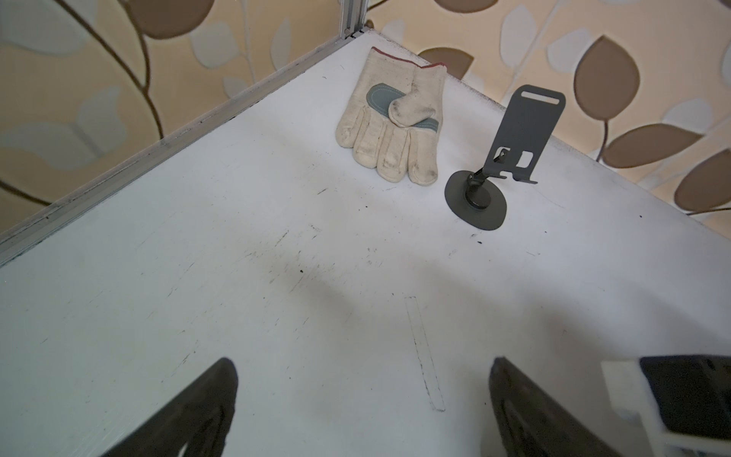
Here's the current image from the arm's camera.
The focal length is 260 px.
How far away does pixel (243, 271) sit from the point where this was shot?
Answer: 23.0 centimetres
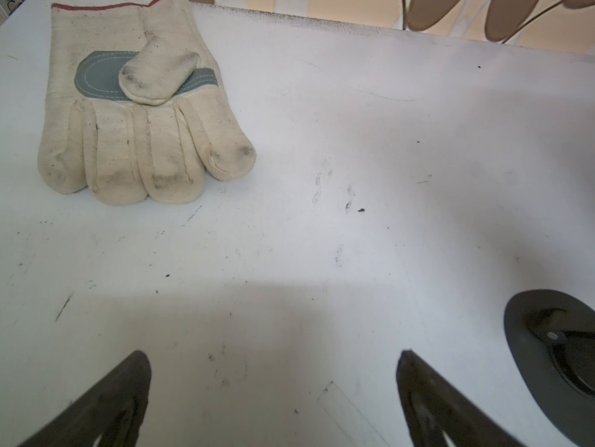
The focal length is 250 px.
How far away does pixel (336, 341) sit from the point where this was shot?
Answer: 14.1 centimetres
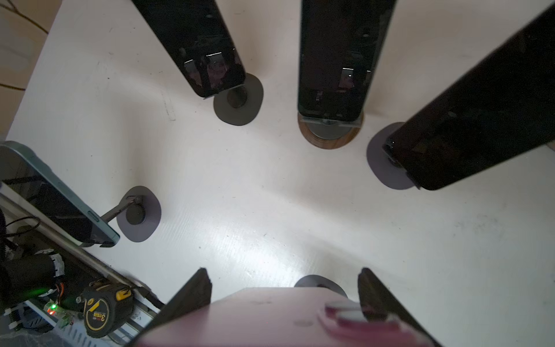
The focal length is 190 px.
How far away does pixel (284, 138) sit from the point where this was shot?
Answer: 29.7 centimetres
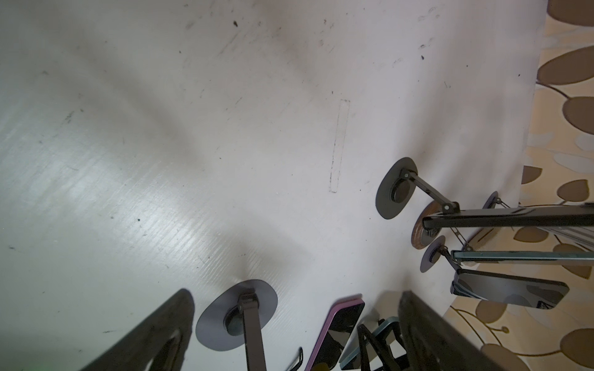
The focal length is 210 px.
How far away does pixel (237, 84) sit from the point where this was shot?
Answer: 14.3 centimetres
